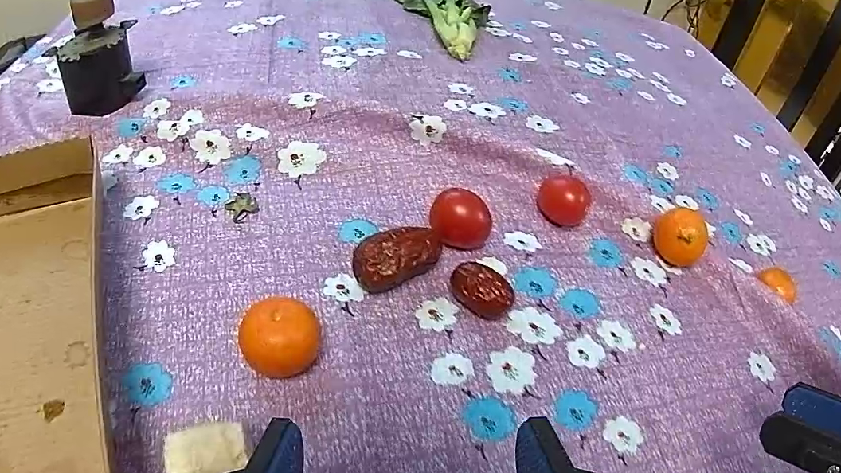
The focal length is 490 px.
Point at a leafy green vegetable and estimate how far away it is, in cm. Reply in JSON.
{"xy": [452, 11], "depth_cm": 42.0}
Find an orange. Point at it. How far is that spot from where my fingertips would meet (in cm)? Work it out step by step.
Where the fingertips would meet: pixel (407, 430), depth ≈ 13.1 cm
Orange: pixel (279, 334), depth ≈ 18.6 cm
Ahead = object depth - fingertip depth = 18.6 - 13.1 = 5.5 cm
Right of the fingertips ≈ -4.9 cm
Down from the fingertips ≈ -2.2 cm
Straight-line distance = √(ahead² + right² + down²) = √(5.5² + (-4.9)² + (-2.2)²) = 7.7 cm
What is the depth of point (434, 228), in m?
0.25
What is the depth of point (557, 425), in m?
0.20
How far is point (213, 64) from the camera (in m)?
0.35
